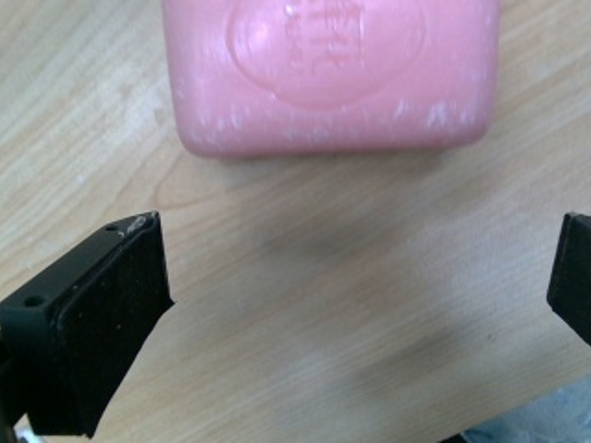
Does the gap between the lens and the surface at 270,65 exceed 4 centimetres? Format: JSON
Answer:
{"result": true}
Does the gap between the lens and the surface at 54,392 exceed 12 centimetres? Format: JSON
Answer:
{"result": false}
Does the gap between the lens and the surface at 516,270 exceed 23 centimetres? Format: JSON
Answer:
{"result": false}
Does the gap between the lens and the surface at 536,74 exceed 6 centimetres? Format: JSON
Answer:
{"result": true}
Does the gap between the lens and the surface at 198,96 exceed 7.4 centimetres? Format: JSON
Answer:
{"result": true}
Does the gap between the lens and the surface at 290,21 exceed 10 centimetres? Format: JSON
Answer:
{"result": false}
